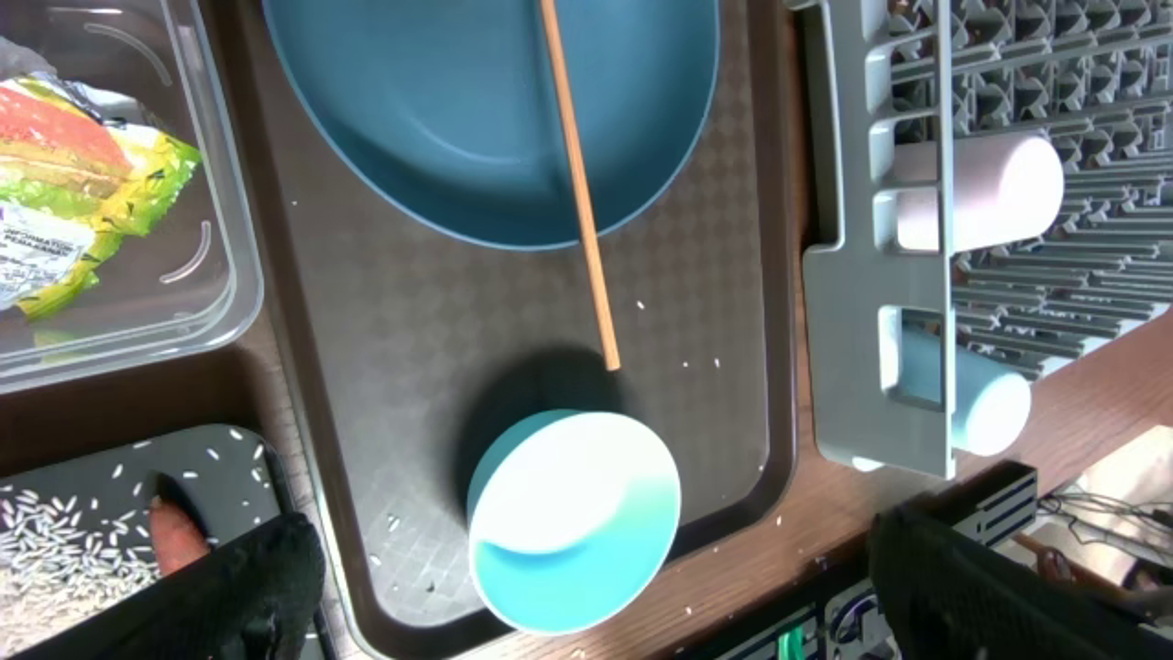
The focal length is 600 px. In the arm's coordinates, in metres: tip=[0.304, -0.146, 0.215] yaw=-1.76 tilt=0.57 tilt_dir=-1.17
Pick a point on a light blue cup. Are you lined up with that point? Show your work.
Light blue cup: at (576, 479)
Going straight down, the gripper lands at: (373, 338)
Gap right in the picture ≈ 0.108 m
Gap up in the picture ≈ -0.089 m
Picture right, in the arm's axes = (cos(yaw), sin(yaw)) = (cos(-1.76), sin(-1.76)) = (-0.188, -0.982)
Picture up, in the arm's axes = (-sin(yaw), cos(yaw)) = (0.982, -0.188)
Move = gap right × picture right + gap up × picture up = 0.108 × (-0.188, -0.982) + (-0.089) × (0.982, -0.188) = (-0.108, -0.089) m
Goal = tip + move = (0.304, -0.146) + (-0.108, -0.089) = (0.196, -0.235) m
Length of the move = √((-0.108)² + (-0.089)²) = 0.140 m
Lined up (within 0.02 m)? 0.140 ≥ 0.02, so no
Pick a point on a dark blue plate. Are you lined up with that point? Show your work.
Dark blue plate: at (422, 79)
Going straight down, the gripper lands at: (373, 338)
Gap right in the picture ≈ 0.025 m
Gap up in the picture ≈ 0.122 m
Picture right, in the arm's axes = (cos(yaw), sin(yaw)) = (cos(-1.76), sin(-1.76)) = (-0.188, -0.982)
Picture up, in the arm's axes = (-sin(yaw), cos(yaw)) = (0.982, -0.188)
Move = gap right × picture right + gap up × picture up = 0.025 × (-0.188, -0.982) + 0.122 × (0.982, -0.188) = (0.115, -0.047) m
Goal = tip + move = (0.304, -0.146) + (0.115, -0.047) = (0.419, -0.193) m
Length of the move = √(0.115² + (-0.047)²) = 0.124 m
Lined up (within 0.02 m)? 0.124 ≥ 0.02, so no
